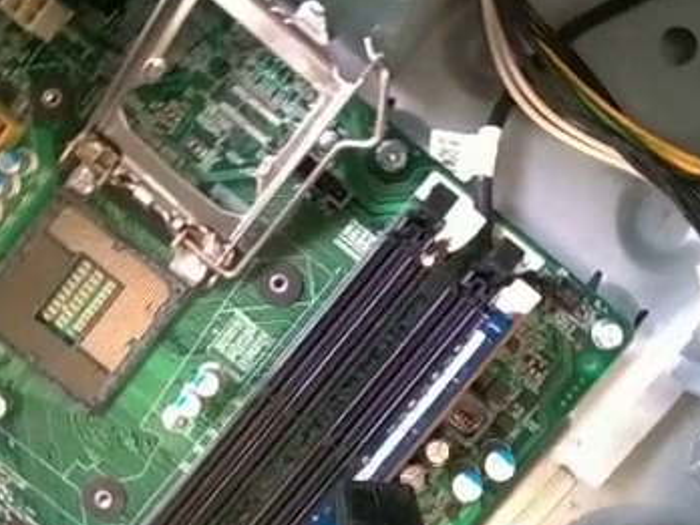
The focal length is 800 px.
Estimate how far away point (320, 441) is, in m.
0.204
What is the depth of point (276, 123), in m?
0.203
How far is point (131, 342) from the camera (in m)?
0.206
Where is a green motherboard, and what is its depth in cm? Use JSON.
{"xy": [180, 355], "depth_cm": 20.9}
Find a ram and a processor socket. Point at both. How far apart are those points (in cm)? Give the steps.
Ram: pixel (435, 379), depth ≈ 19.8 cm
Processor socket: pixel (87, 294), depth ≈ 20.7 cm
Gap across the image ≈ 9.2 cm
Depth gap = 20.7 − 19.8 = 0.9 cm
Straight-line distance = √(gap across the image² + depth gap²) = √(9.2² + 0.9²) = 9.2 cm
